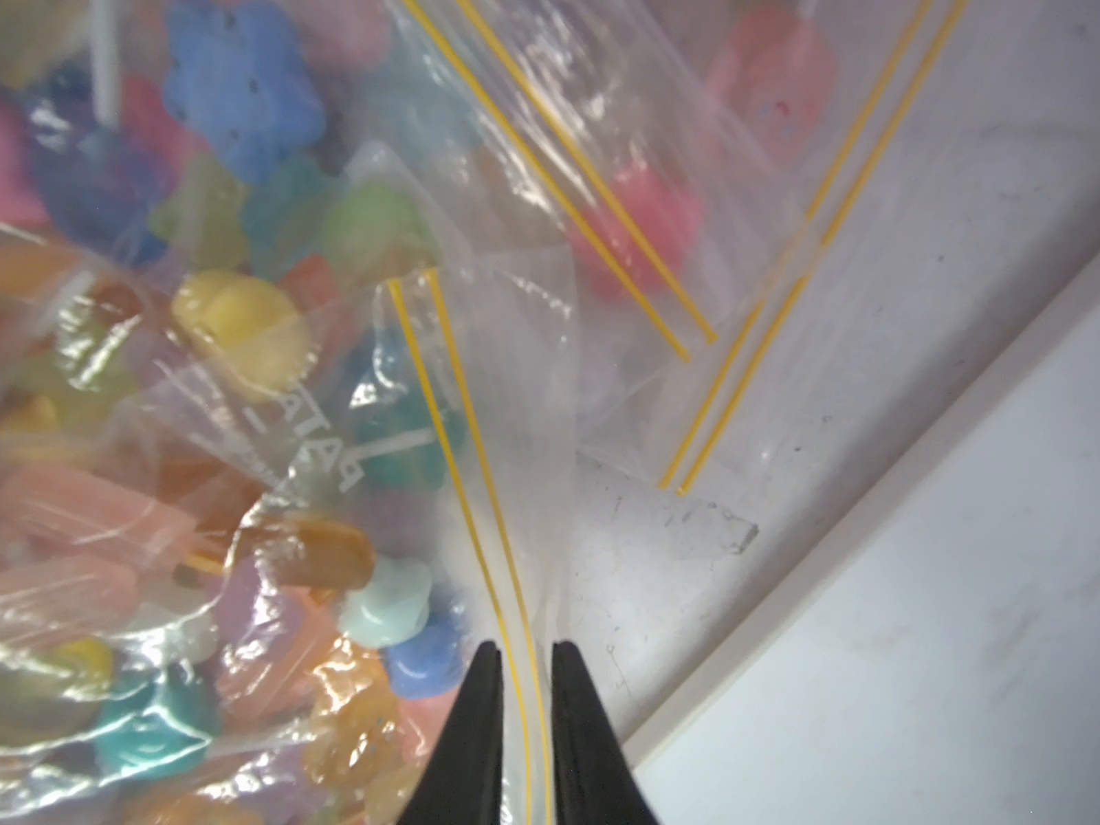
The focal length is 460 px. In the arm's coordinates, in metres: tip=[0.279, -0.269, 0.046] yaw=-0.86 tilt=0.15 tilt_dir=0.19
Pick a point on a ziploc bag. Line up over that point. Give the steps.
Ziploc bag: pixel (198, 591)
Going straight down, the gripper lands at: (528, 580)
Error right in the image ≈ -0.062 m
Error up in the image ≈ 0.022 m, ignoring height (the point only appears below the landing spot because of the viewpoint)
Image right, in the arm's axes = (cos(yaw), sin(yaw)) = (cos(-0.86), sin(-0.86)) = (0.652, -0.758)
Image up, in the arm's axes = (-sin(yaw), cos(yaw)) = (0.758, 0.652)
Move = error right * image right + error up * image up = -0.062 * (0.652, -0.758) + 0.022 * (0.758, 0.652) = (-0.024, 0.061) m
New position = tip + move = (0.279, -0.269) + (-0.024, 0.061) = (0.255, -0.208) m
Length of the move = sqrt((-0.024)^2 + 0.061^2) = 0.066 m
Lined up to begin with (within 0.02 m)? 0.066 >= 0.02, so no
